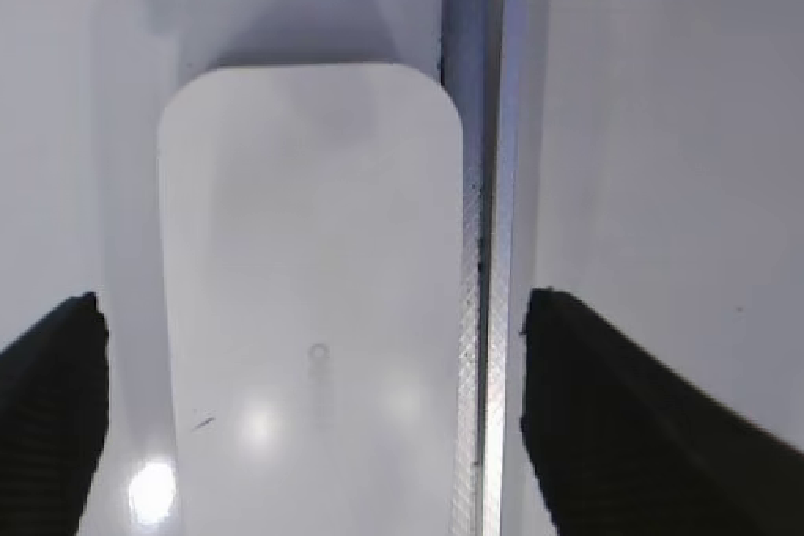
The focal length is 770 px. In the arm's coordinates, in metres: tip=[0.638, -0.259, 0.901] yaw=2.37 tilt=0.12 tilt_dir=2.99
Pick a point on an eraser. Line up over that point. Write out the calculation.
Eraser: at (310, 194)
Going straight down, the gripper lands at: (289, 224)
Gap right in the picture ≈ 0.004 m
Gap up in the picture ≈ 0.007 m
Picture right, in the arm's axes = (cos(yaw), sin(yaw)) = (cos(2.37), sin(2.37)) = (-0.717, 0.697)
Picture up, in the arm's axes = (-sin(yaw), cos(yaw)) = (-0.697, -0.717)
Move = gap right × picture right + gap up × picture up = 0.004 × (-0.717, 0.697) + 0.007 × (-0.697, -0.717) = (-0.008, -0.002) m
Target = tip + move = (0.638, -0.259) + (-0.008, -0.002) = (0.630, -0.261) m
Length of the move = √((-0.008)² + (-0.002)²) = 0.008 m
Lined up before moving (within 0.02 m)? 0.008 < 0.02, so yes
